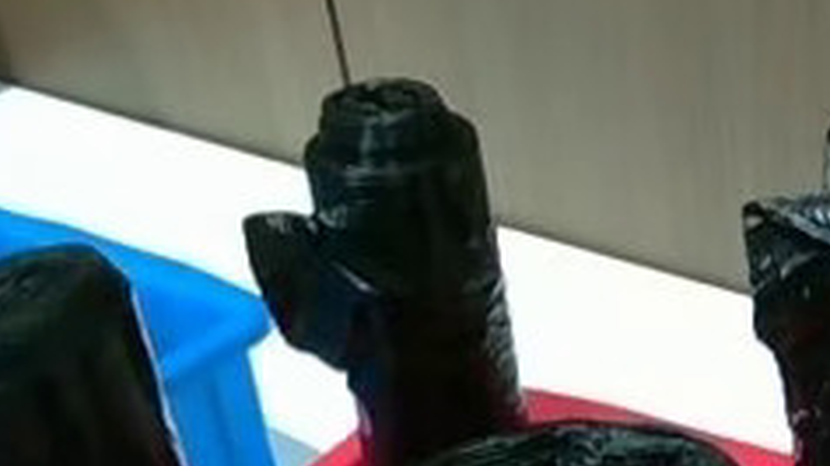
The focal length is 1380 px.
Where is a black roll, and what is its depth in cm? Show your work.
Location: (379, 282)
Endpoints: (274, 317), (496, 243)
Size in the image = √((496 − 274)² + (317 − 243)²) = 234 px
Real size ≈ 5.3 cm
Depth = focal length × real size / size in the image = 1380 × 5.3 / 234 = 31.3 cm
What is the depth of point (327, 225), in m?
0.295
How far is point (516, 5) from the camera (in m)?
0.557
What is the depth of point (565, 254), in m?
0.587
